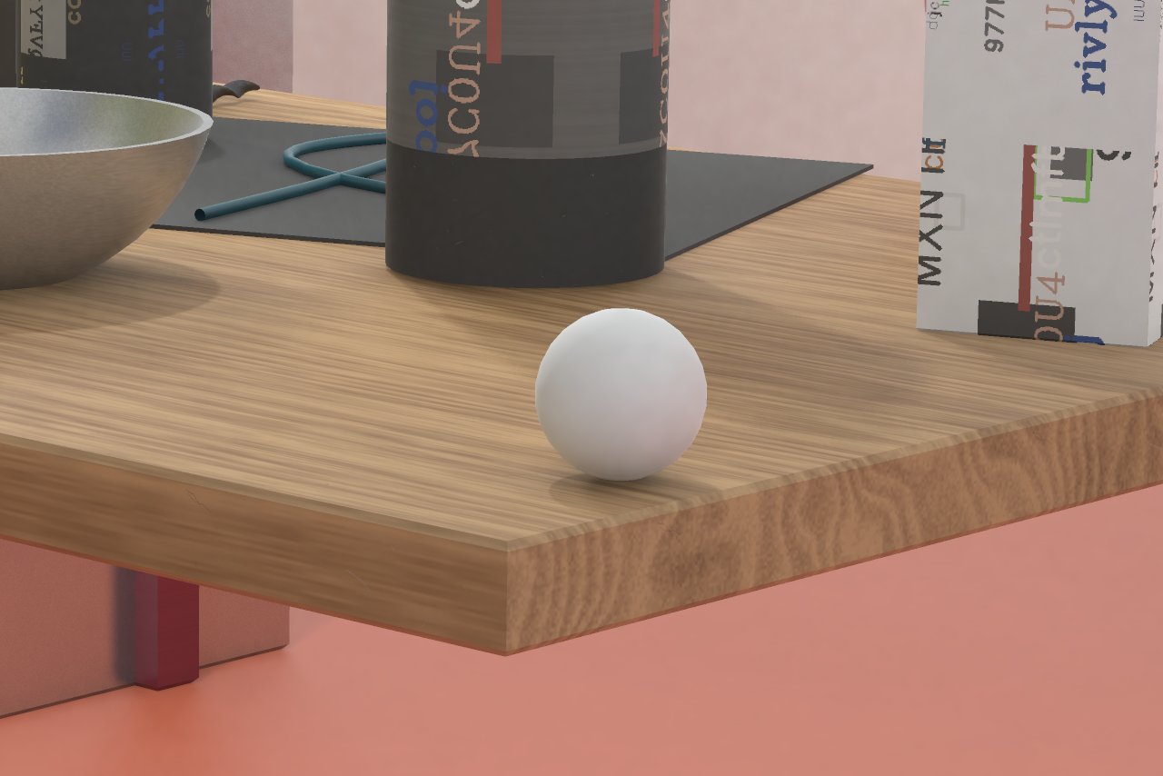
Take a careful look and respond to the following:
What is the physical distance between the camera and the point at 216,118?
1869 millimetres

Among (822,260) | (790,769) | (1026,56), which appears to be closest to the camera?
(1026,56)

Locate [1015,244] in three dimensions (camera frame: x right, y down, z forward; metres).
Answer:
(0.127, -0.042, 1.454)

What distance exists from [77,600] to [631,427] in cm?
241.1

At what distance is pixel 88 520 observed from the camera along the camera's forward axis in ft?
4.201

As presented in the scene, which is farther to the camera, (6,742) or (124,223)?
(6,742)

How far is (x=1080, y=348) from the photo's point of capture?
144.6cm

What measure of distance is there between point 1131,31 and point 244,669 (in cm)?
235.4

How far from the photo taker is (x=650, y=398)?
1.234 meters

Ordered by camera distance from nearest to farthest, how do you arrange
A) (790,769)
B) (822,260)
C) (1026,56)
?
(1026,56) → (822,260) → (790,769)

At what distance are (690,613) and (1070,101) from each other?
249.6 centimetres

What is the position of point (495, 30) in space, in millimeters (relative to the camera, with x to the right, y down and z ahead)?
(-26, -108, 1506)

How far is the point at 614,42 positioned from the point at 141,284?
6.42 inches

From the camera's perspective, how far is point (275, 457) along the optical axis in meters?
1.277

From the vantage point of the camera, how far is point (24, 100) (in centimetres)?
160.1

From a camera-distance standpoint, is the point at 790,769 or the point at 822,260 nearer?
the point at 822,260

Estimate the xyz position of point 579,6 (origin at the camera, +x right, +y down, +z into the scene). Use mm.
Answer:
(-1, -116, 1506)

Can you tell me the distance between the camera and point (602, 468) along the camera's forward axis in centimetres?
124.4

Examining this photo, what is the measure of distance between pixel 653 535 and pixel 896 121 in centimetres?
396.4

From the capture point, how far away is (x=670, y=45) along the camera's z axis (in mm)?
5188

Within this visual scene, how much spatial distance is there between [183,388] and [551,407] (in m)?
0.160

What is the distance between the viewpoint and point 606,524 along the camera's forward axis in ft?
3.979

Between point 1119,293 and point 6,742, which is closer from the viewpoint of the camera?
point 1119,293
